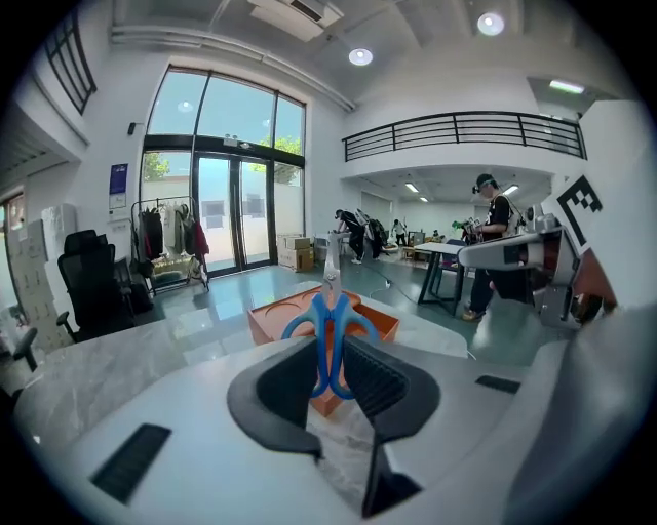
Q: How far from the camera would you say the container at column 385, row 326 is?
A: I'd say 33.9 centimetres.
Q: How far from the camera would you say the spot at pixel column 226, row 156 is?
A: I'd say 227.9 centimetres.
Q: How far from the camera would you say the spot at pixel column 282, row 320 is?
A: I'd say 30.3 centimetres.
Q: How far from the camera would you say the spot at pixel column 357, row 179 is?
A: I'd say 485.1 centimetres.
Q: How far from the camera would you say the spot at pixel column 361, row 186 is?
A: I'd say 507.0 centimetres.
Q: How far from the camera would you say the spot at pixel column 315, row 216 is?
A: I'd say 383.1 centimetres.
